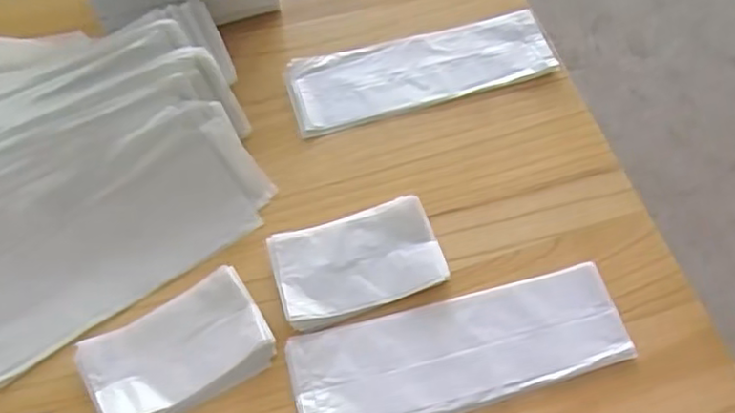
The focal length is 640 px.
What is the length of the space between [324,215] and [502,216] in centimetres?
14.9

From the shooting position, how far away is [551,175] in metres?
0.541

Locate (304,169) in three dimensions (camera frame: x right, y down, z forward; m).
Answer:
(-0.056, -0.033, 0.570)

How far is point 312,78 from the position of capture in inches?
24.13

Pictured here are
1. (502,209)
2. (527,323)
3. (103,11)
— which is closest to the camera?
(527,323)

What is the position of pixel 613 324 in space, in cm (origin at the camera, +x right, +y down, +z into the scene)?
(18.4, 8.8, 47.1)

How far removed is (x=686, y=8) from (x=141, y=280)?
3.835ft

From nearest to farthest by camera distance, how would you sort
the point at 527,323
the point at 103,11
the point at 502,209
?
the point at 527,323
the point at 502,209
the point at 103,11

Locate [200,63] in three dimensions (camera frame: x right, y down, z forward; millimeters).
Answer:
(-139, -119, 546)

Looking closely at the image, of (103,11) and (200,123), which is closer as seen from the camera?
(200,123)

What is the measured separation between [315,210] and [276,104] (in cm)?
12.2

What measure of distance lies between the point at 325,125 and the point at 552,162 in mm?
205

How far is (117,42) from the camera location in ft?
1.840

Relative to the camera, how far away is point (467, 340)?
47.6 cm

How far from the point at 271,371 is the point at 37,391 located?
17.1 cm

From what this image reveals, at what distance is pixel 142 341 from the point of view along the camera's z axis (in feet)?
1.609

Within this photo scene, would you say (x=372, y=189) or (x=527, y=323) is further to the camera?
(x=372, y=189)

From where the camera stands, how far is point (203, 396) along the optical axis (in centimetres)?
47.1

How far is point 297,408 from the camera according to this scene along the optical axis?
46.1 cm

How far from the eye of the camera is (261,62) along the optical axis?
0.631 metres

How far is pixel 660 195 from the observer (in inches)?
40.72

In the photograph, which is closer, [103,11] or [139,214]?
[139,214]

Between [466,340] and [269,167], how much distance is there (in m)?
0.229
